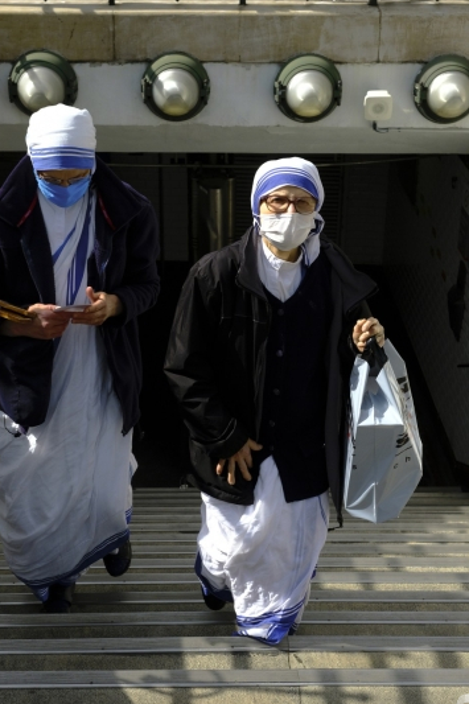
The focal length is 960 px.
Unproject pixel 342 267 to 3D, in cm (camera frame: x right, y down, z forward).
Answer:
(37, -29, 331)

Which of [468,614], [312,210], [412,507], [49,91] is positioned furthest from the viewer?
[412,507]

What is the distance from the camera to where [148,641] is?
3301 millimetres

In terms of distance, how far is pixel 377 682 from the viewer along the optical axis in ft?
9.79

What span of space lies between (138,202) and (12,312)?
24.2 inches

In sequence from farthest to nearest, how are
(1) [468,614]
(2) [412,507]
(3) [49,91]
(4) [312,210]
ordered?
(2) [412,507]
(3) [49,91]
(1) [468,614]
(4) [312,210]

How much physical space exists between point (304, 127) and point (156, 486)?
13.2 ft

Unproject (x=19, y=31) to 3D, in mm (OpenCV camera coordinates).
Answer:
(-1284, -1914, 5727)

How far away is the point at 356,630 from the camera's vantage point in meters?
3.63

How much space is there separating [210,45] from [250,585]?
11.7ft

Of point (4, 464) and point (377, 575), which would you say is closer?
point (4, 464)

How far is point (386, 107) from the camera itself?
5.76m

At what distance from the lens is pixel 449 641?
3.45 m

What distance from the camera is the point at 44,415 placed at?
3.44 m

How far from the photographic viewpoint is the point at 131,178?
12.1 meters

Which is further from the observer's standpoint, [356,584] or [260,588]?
[356,584]

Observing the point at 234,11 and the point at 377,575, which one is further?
the point at 234,11

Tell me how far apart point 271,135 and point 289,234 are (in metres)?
3.34

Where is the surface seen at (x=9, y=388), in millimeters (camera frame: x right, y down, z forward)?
(-808, 133, 3443)

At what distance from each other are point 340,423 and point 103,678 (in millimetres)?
1147

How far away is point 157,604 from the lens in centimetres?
390

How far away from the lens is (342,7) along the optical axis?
5.83 metres

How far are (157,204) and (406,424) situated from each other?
941cm
